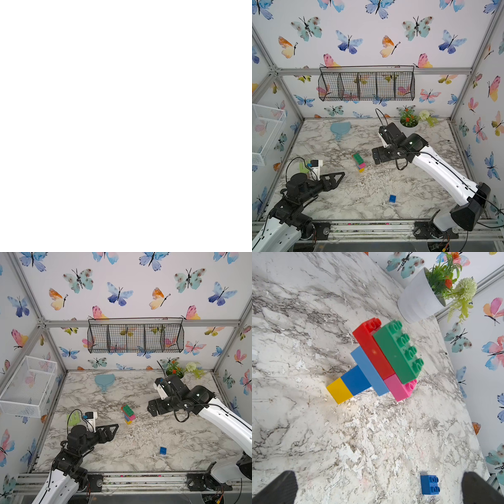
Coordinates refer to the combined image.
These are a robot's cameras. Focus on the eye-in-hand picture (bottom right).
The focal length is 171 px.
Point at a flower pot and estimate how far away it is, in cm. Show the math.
Position in the image: (416, 299)
Endpoints: (398, 307), (432, 289)
Size in the image = sqrt((432 - 398)^2 + (307 - 289)^2) = 38 px
Physical size ≈ 10.9 cm
Distance from the camera = focal length * physical size / size in the image = 171 * 10.9 / 38 = 49.1 cm
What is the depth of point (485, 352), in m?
0.772
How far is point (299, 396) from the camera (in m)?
0.226
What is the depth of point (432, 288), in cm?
51.1
